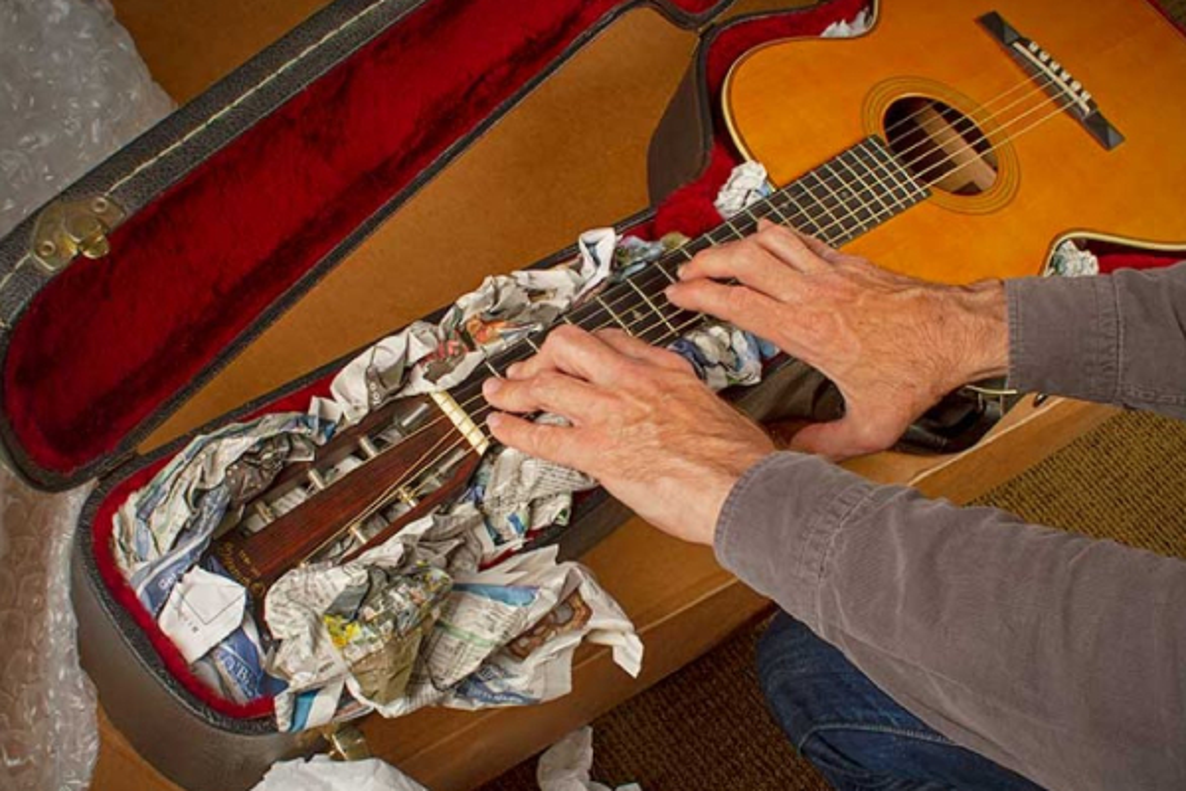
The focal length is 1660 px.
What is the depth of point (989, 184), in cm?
130.3
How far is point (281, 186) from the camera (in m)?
1.029
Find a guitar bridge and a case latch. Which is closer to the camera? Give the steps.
Guitar bridge: at (1052, 80), depth: about 132.9 cm
Case latch: at (74, 232), depth: about 89.2 cm
Depths: 89.2 < 132.9
Closer to the camera: case latch
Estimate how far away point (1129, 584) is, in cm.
86.5
